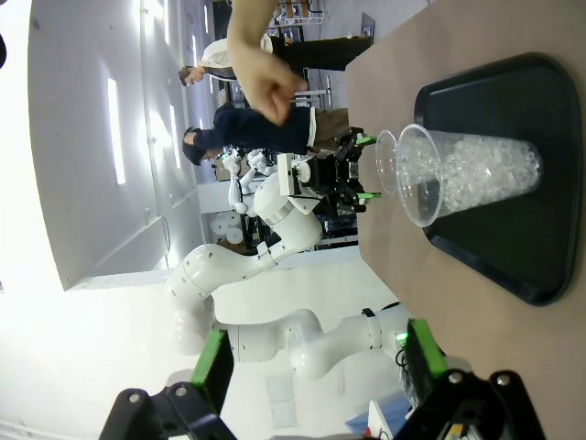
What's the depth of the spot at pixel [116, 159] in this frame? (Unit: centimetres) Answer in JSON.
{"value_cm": 274.2}
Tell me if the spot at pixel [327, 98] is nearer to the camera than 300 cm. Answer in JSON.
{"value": false}
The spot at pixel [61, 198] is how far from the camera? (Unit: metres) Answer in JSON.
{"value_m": 1.881}
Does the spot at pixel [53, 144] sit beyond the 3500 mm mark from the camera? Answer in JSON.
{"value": false}
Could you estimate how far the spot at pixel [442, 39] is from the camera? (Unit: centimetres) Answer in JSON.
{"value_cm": 43.2}
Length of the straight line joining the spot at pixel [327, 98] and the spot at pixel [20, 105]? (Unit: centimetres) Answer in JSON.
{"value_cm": 375.8}
